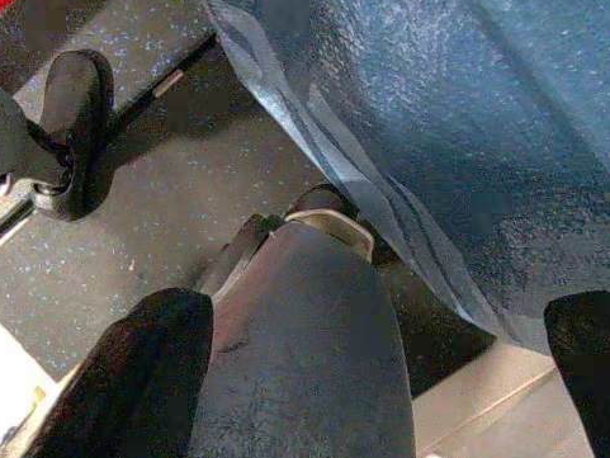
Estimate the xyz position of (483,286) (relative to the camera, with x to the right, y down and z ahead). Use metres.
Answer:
(0.080, 0.026, 0.228)

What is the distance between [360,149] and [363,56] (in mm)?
84

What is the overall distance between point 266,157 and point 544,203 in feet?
1.59

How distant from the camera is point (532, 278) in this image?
0.18 meters

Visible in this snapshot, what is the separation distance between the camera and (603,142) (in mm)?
100

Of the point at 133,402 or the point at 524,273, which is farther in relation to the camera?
the point at 524,273

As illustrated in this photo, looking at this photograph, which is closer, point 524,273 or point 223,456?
point 223,456

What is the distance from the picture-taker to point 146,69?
23.42 inches

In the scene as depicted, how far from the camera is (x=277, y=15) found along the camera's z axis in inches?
7.95

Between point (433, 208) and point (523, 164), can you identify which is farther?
point (433, 208)

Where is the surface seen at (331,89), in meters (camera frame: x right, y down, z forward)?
(0.010, -0.054, 0.201)

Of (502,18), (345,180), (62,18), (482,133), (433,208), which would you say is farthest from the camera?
(62,18)

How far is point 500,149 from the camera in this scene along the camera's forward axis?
0.432 ft

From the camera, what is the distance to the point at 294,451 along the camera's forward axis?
0.11 metres

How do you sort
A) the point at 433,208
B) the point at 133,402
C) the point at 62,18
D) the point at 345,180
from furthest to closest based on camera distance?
the point at 62,18
the point at 345,180
the point at 433,208
the point at 133,402

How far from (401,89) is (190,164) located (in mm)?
488

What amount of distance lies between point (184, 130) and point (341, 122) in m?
0.41

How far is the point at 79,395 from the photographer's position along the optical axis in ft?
0.21

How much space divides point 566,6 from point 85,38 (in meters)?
0.61

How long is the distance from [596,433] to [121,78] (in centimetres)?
61.2

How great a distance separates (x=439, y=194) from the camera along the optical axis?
191mm

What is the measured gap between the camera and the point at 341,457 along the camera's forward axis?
11.5 centimetres

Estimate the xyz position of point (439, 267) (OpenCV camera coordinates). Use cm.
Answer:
(7.5, 2.1, 28.6)
